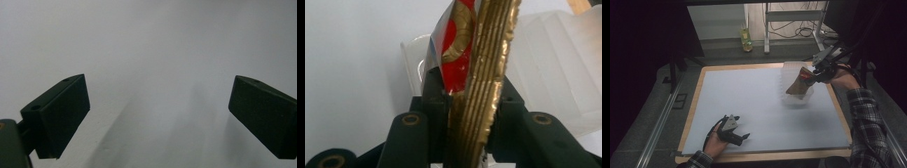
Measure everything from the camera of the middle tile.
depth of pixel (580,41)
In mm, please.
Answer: ~280 millimeters
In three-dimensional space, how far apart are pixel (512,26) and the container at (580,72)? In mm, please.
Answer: ~244 millimeters
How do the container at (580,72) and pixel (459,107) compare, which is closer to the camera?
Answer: pixel (459,107)
